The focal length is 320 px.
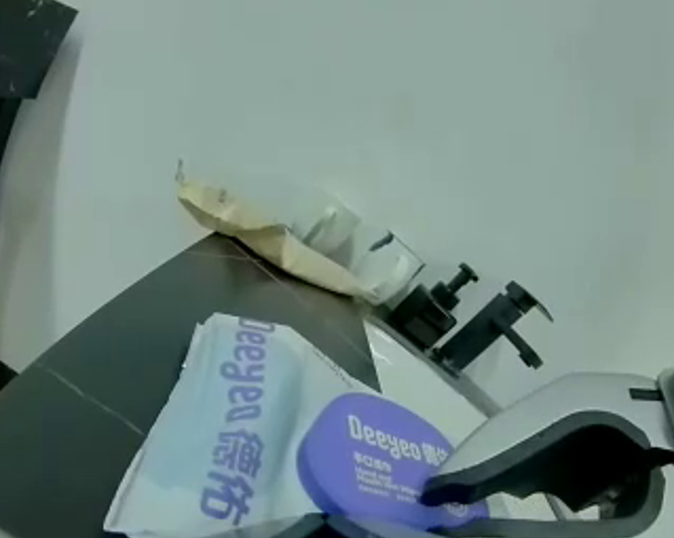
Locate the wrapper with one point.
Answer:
[203, 439]

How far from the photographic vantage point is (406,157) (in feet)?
1.547

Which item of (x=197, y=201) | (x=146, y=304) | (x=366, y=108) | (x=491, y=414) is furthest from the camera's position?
(x=491, y=414)

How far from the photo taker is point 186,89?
425 mm

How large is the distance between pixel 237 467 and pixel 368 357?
223 millimetres

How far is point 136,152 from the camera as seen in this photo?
0.444 metres

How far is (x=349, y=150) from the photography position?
0.465 meters

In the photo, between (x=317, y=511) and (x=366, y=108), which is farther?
(x=366, y=108)

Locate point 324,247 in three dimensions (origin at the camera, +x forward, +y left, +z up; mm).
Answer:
(447, 17, 29)

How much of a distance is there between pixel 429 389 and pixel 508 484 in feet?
1.094

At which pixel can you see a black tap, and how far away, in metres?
(480, 319), 0.522 metres

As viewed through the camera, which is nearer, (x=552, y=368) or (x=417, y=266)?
(x=417, y=266)

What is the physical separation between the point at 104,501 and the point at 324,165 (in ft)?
1.524

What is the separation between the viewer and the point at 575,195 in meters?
0.491

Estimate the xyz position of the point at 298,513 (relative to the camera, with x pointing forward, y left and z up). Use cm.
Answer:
(8.8, 1.3, -8.4)

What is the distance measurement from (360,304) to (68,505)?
0.390m

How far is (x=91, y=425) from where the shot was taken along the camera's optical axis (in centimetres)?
7.3

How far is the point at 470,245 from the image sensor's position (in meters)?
0.514

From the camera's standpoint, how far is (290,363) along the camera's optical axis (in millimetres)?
131
